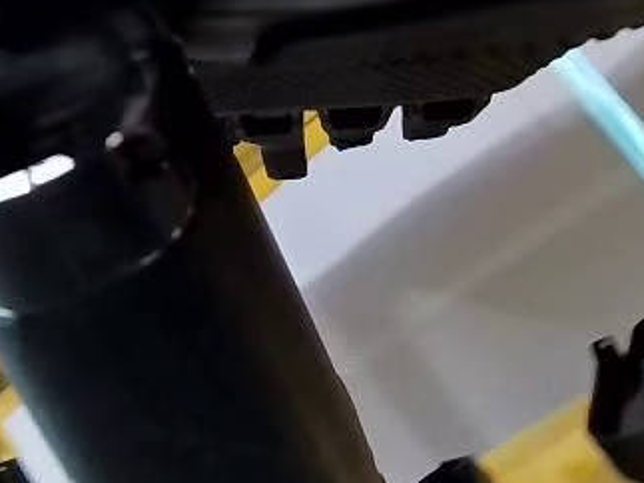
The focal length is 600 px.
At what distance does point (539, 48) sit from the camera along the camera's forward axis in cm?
6.7

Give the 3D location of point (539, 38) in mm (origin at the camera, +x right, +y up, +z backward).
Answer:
(22, 21, -65)

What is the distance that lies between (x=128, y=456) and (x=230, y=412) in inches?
0.42

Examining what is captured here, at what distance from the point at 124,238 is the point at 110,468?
24 mm

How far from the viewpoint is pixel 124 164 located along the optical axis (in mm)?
49

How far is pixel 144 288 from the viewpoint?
0.169 feet

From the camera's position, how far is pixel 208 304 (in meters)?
0.055

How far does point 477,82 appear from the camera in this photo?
2.88 inches

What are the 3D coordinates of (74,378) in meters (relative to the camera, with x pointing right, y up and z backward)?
(-0.023, -0.012, -0.053)

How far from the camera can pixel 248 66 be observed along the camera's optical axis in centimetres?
6.3

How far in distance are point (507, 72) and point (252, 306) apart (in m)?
0.040

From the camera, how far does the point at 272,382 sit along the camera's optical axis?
0.195 feet

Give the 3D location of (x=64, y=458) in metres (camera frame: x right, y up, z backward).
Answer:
(-0.026, -0.022, -0.059)

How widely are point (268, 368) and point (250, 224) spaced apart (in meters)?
0.014

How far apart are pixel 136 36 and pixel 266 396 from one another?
3.6 centimetres

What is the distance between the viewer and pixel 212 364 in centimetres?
5.6

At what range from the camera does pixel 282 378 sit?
0.198 feet
